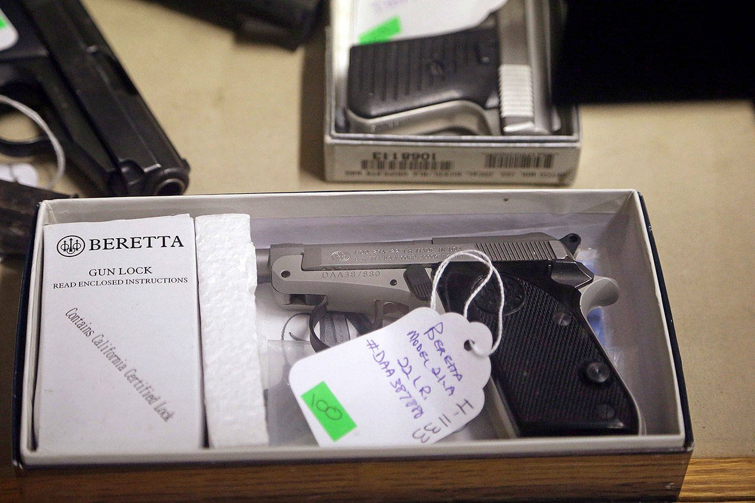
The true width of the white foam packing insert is 0.7 inches.
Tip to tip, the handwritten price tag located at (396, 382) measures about 2.5 inches.
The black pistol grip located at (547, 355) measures 1.5 inches across.
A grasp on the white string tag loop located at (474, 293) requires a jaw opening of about 1.0 inches.
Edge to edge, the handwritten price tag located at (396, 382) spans 1.5 inches.
